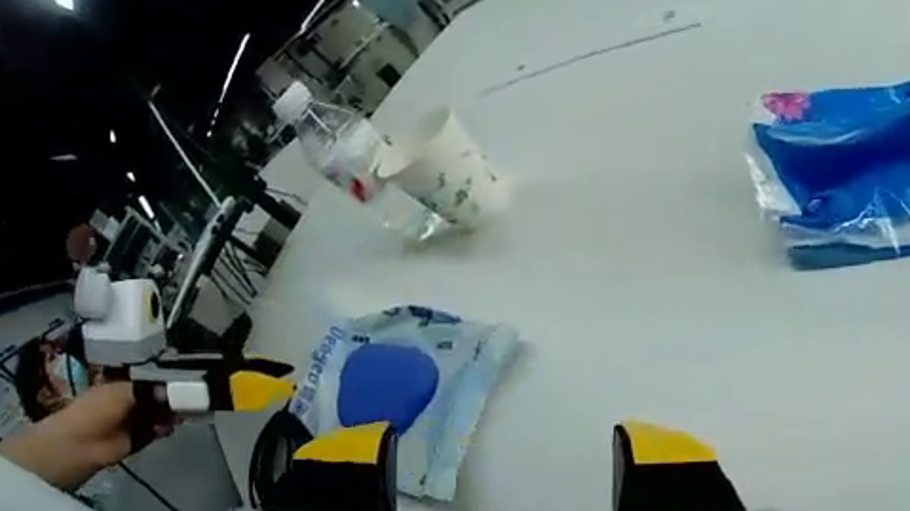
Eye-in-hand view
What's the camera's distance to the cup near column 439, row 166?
0.266 meters.
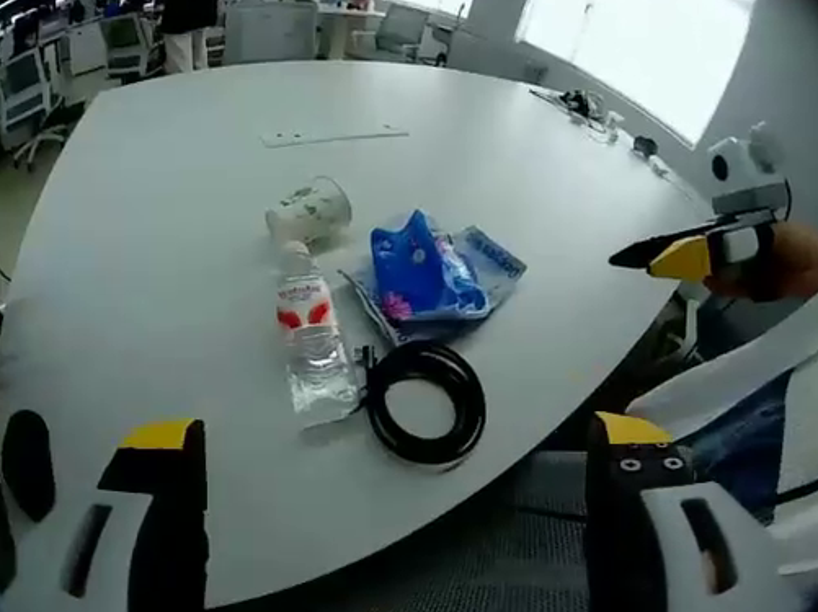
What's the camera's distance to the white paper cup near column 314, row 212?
0.363 meters.
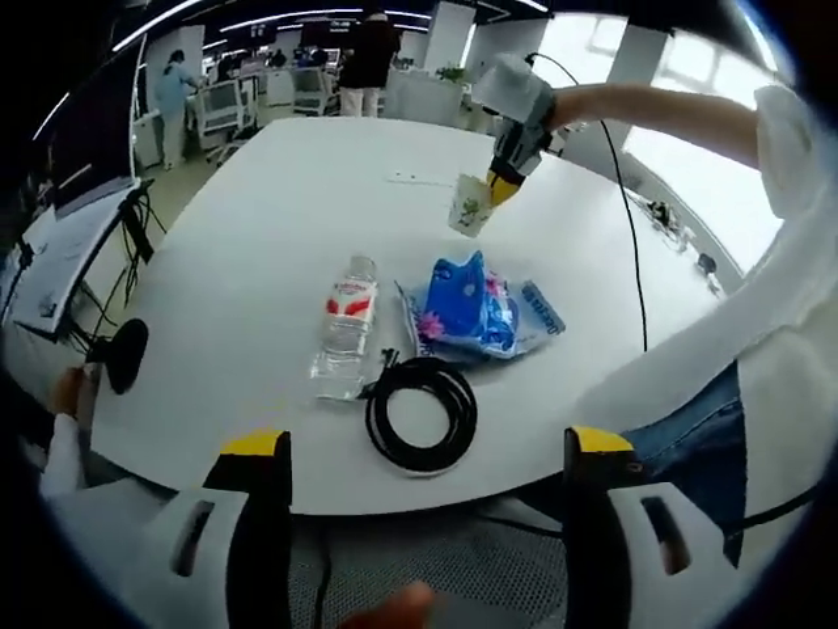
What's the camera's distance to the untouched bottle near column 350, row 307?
0.258 meters.
